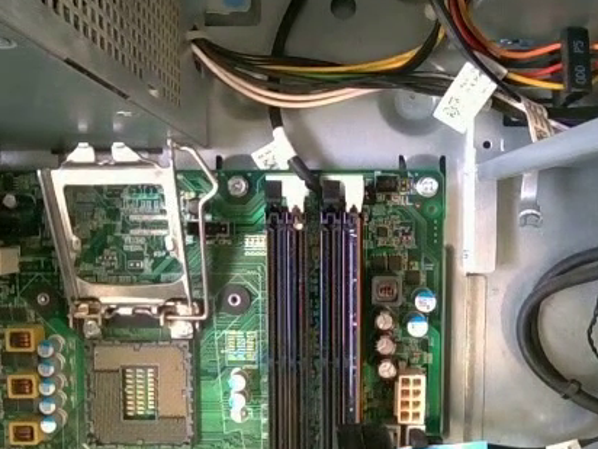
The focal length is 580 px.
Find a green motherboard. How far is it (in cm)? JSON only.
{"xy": [23, 436], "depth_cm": 22.0}
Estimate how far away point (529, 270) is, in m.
0.24
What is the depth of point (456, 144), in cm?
22.8
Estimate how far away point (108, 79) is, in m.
0.12
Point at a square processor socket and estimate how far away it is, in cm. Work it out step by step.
Location: (140, 381)
Opposite edges: (90, 393), (192, 393)
Apparent size = 192 - 90 = 102 px
Physical size ~ 4.0 cm
Distance from the camera = focal length * physical size / apparent size = 580 * 4.0 / 102 = 22.7 cm
